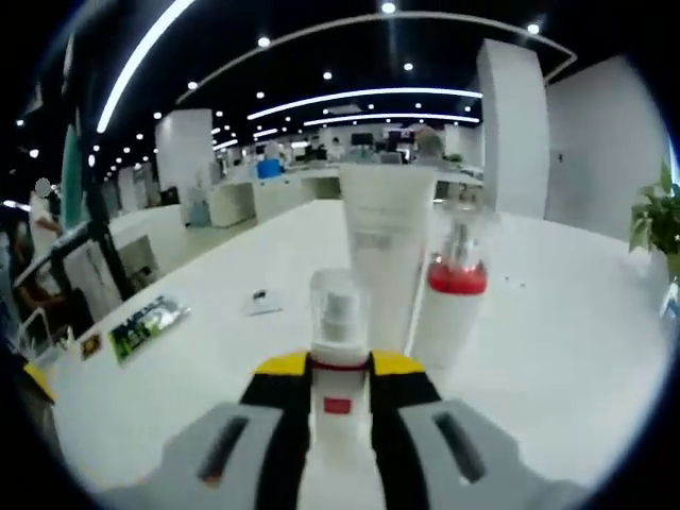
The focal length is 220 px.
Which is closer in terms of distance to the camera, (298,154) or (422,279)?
(422,279)

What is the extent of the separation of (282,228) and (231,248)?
0.166 m

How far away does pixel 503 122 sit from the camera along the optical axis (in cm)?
152.4

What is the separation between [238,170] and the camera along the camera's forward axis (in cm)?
302.5

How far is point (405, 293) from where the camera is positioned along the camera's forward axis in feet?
0.434

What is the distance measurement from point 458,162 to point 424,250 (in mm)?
5010

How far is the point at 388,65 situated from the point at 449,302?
435.0 cm

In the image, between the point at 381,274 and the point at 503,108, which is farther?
the point at 503,108

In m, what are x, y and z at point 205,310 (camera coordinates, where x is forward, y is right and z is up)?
(0.293, -0.210, -0.090)

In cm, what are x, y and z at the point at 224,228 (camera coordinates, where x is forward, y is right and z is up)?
(328.8, -188.7, 39.2)

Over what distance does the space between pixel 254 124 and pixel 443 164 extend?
4.494m

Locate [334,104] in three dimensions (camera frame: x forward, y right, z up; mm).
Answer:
(4658, -148, 3693)

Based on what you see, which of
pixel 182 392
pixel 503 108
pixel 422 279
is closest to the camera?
pixel 422 279

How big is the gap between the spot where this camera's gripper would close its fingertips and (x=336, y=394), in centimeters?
3.7

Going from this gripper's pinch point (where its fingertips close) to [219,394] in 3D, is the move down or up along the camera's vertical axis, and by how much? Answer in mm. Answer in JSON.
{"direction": "down", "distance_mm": 87}

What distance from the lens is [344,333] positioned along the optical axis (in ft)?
0.297

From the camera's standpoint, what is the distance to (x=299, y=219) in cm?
73.1

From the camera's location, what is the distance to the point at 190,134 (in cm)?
305.2

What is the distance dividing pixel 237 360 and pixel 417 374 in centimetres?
21.0

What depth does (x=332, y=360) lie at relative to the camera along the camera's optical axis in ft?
0.306

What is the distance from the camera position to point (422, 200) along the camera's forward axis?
11.6 cm

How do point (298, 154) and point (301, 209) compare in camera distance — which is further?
point (298, 154)

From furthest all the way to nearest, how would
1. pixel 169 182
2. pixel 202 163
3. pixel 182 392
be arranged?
pixel 202 163 > pixel 169 182 > pixel 182 392

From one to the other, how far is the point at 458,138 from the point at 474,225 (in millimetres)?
5736

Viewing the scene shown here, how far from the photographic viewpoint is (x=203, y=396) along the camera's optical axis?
0.159m

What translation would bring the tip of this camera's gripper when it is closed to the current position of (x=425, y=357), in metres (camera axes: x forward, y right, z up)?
(0.009, 0.049, -0.018)

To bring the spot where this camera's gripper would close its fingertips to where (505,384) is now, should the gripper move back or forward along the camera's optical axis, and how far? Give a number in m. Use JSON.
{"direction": "forward", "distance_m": 0.019}
